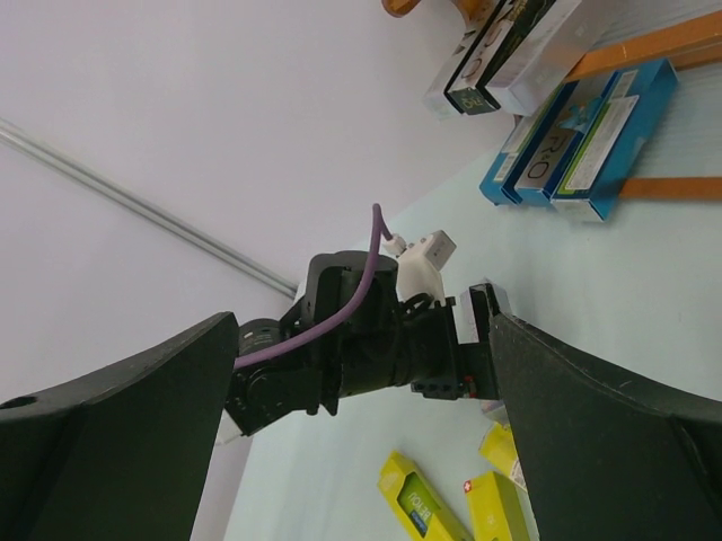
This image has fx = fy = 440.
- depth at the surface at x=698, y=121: 43.3 cm
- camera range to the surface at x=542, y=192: 48.7 cm
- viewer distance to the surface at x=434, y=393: 41.4 cm
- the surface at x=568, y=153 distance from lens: 48.3 cm
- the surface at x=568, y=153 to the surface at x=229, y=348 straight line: 46.0 cm
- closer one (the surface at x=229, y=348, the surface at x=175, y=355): the surface at x=175, y=355
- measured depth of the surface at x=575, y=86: 53.7 cm
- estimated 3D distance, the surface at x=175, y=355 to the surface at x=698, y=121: 52.8 cm
